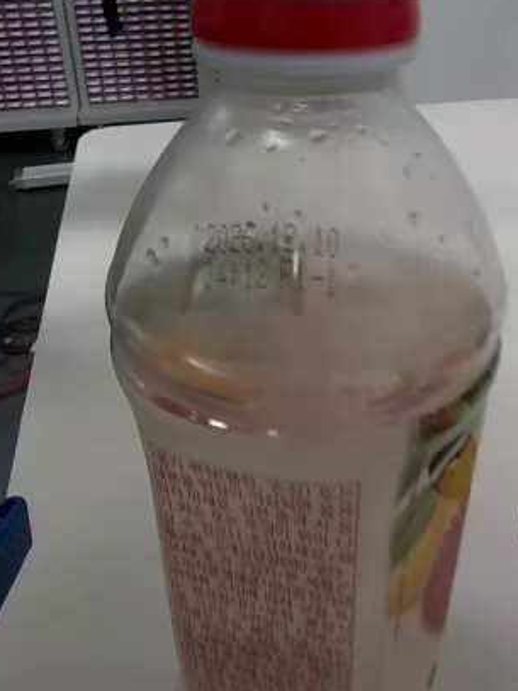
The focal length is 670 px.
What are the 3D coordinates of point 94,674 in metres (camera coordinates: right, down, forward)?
(-0.051, 0.103, 0.212)

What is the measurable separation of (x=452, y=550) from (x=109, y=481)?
7.10 inches

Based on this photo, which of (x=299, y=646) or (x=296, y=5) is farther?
(x=299, y=646)

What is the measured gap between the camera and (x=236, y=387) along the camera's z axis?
0.093 m

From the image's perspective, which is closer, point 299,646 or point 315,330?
point 315,330

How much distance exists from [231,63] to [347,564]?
3.08 inches

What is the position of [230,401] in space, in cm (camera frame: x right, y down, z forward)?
(-0.4, 0.8, 9.3)

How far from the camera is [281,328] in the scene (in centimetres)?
9.1

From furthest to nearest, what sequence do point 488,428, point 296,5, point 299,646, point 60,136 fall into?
point 60,136 > point 488,428 > point 299,646 > point 296,5

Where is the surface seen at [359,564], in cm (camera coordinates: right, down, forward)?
(1.6, 3.6, 11.0)

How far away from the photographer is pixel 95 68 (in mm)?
3090

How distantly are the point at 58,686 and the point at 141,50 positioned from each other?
3271mm

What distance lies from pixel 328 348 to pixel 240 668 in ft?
0.244

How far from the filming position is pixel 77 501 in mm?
273

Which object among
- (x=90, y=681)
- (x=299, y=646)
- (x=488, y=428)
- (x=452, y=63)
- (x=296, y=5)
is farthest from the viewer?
(x=452, y=63)

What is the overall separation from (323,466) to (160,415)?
25mm

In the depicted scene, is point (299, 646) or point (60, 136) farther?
point (60, 136)

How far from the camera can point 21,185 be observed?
282.2 cm

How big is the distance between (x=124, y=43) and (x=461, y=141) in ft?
9.209

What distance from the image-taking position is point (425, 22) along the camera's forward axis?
47.88 inches

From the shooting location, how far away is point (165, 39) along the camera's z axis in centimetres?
307.4

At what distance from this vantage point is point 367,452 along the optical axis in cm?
9.6

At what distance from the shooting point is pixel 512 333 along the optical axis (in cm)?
36.5
